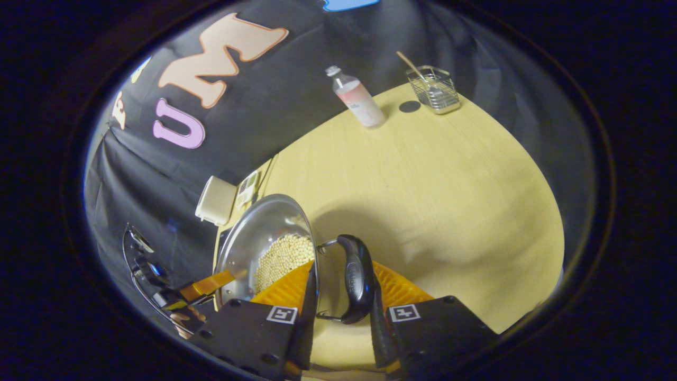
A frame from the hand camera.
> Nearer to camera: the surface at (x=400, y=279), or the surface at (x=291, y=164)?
surface at (x=400, y=279)
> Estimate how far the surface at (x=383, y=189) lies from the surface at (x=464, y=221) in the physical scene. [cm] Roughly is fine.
15
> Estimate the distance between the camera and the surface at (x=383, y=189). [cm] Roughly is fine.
28
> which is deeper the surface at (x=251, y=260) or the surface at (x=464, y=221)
surface at (x=251, y=260)
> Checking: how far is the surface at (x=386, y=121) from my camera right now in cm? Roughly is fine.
36
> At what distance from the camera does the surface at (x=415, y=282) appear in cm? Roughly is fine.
18
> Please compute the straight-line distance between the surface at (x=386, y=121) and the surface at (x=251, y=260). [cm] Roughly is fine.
45
